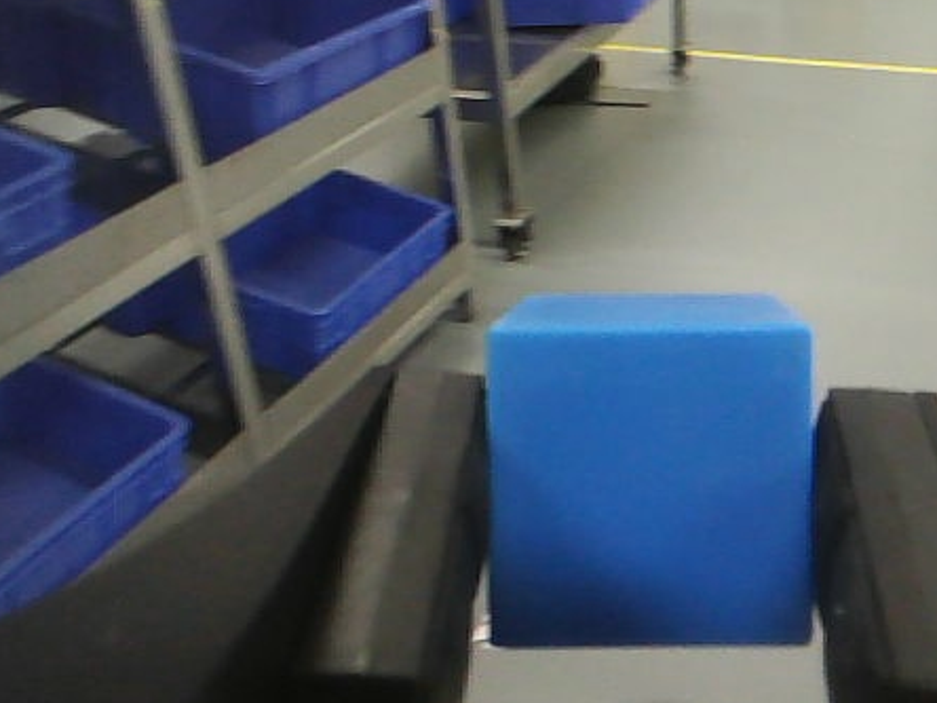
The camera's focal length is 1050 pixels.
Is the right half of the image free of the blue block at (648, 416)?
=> no
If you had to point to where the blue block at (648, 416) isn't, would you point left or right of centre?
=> left
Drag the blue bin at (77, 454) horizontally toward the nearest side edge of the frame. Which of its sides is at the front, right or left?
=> left
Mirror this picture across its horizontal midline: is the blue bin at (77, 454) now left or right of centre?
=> left
